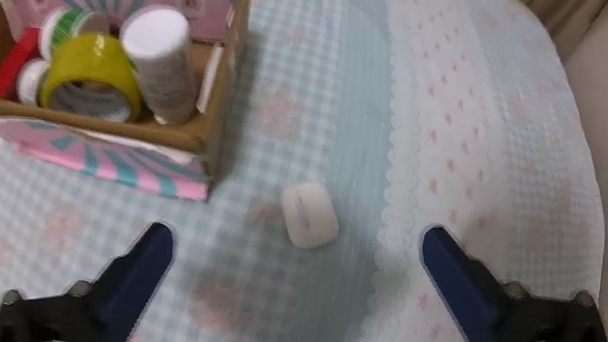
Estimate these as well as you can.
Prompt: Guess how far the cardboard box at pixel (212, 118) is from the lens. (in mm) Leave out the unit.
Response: 178

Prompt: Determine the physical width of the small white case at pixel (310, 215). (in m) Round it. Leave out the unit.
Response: 0.04

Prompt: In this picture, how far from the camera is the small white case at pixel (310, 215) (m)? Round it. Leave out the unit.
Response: 0.24

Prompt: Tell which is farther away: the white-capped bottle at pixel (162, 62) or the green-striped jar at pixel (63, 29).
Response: green-striped jar

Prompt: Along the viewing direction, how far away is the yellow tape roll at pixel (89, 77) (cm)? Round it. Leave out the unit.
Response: 18

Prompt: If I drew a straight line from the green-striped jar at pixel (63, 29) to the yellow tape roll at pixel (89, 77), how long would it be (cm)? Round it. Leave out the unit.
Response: 11

